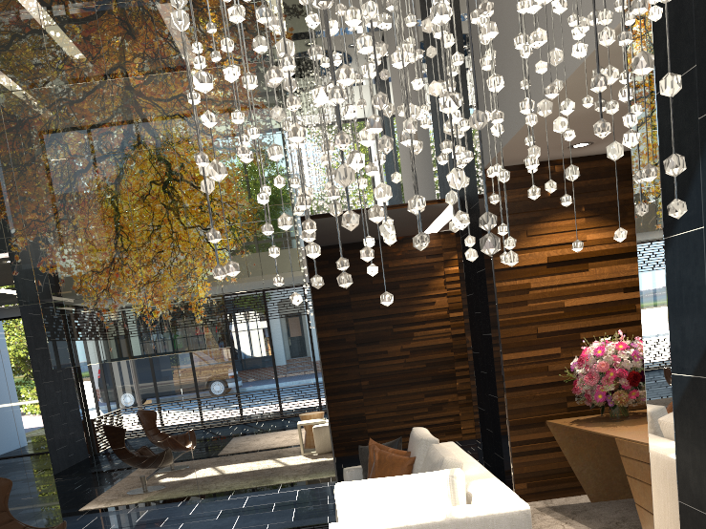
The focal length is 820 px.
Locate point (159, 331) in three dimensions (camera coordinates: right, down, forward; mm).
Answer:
(-1691, 583, 7340)

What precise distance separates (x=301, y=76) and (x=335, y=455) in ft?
16.3

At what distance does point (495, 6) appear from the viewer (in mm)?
6248

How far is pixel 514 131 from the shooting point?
5954 millimetres

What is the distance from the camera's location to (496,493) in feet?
14.2

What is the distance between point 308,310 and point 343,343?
298 centimetres

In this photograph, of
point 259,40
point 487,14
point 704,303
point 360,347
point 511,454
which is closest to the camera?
point 487,14

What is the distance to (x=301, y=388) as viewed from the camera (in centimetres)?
825

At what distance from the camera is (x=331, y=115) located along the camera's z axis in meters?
8.48

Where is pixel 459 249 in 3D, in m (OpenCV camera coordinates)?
(1.07, -0.13, 8.60)

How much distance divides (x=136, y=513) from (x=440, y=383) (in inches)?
186

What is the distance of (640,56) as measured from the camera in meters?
1.86

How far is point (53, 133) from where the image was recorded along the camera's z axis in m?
7.45

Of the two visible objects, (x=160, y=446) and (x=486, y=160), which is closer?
(x=486, y=160)

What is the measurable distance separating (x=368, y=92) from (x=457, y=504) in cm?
516

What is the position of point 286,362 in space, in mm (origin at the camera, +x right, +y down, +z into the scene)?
(-667, 954, 8262)

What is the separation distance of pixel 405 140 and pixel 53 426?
22.6ft

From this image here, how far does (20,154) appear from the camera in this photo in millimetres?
7426

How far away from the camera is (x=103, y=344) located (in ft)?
24.0

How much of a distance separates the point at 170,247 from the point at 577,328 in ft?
11.6

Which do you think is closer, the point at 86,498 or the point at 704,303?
the point at 704,303

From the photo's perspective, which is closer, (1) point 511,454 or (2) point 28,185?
(1) point 511,454

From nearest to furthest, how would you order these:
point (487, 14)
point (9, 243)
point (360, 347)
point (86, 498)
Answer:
1. point (487, 14)
2. point (9, 243)
3. point (86, 498)
4. point (360, 347)
